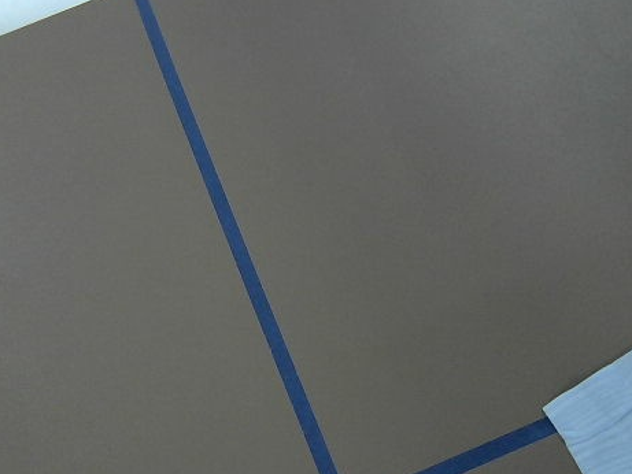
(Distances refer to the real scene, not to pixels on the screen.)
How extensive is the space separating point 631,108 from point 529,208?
0.324 feet

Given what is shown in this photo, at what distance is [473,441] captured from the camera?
1.204 ft

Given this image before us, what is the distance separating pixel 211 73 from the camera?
451 millimetres

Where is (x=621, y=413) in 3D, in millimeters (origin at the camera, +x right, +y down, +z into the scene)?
(174, 100, 366)

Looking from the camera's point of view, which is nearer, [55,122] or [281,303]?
[281,303]

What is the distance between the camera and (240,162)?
0.43 metres

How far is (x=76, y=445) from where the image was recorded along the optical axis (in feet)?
1.24

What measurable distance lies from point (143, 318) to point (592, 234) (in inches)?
11.23

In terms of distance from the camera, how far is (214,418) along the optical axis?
0.38m

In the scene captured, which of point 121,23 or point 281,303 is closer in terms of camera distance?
point 281,303

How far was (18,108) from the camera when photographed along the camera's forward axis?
1.481 feet

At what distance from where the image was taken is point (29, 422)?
0.38 m

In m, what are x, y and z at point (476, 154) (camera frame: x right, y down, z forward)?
(0.105, -0.054, 0.422)

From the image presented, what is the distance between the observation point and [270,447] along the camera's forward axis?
0.37 m

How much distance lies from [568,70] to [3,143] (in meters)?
0.39

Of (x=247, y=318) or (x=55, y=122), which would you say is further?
(x=55, y=122)

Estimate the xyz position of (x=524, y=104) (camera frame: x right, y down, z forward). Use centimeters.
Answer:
(13.8, -8.8, 43.1)

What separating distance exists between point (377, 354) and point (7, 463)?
0.23 meters

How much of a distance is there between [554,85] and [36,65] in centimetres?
36.5

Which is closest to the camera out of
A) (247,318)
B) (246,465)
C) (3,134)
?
(246,465)

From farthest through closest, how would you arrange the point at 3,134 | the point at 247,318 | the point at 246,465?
the point at 3,134 → the point at 247,318 → the point at 246,465

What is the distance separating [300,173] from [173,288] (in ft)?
0.37

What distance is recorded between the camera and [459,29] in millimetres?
451
